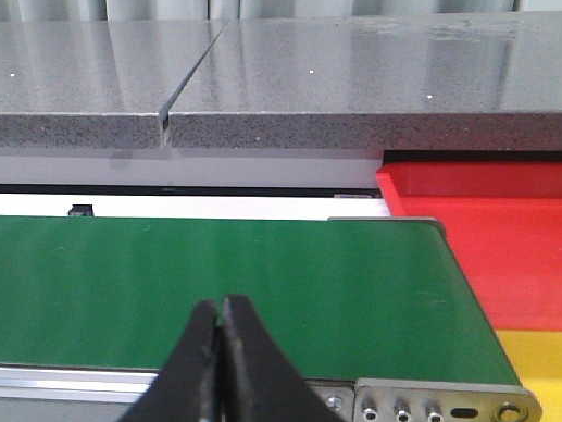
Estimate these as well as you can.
- how far from the yellow tray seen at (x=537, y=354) are the gripper tips right now
- 11.7 inches
